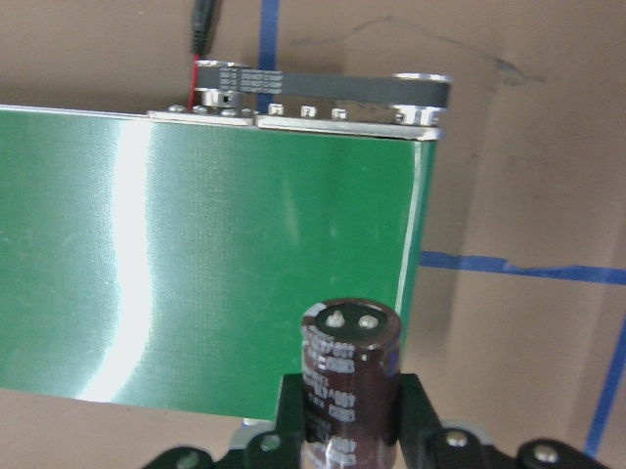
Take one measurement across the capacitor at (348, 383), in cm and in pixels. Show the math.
Real size ≈ 2.8 cm
Edges: (304, 383), (398, 383)
Apparent size = 398 - 304 = 94 px
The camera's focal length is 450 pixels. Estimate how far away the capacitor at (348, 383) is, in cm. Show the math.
Distance from the camera = focal length × real size / apparent size = 450 × 2.8 / 94 = 13.4 cm
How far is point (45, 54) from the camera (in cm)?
26.4
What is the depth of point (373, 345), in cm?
12.8
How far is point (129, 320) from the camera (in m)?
0.229
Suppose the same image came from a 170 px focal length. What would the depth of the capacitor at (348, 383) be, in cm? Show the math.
Distance from the camera = focal length × real size / apparent size = 170 × 2.8 / 94 = 5.1 cm
